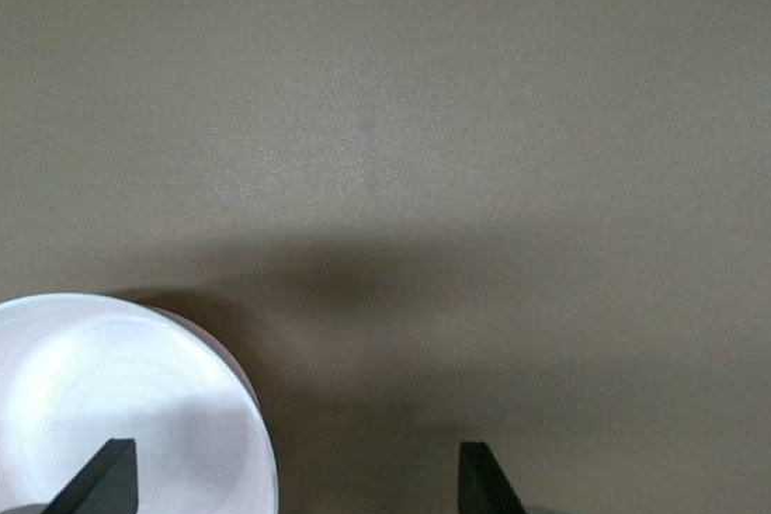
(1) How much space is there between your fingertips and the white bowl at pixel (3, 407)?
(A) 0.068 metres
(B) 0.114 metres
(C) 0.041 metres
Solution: (B)
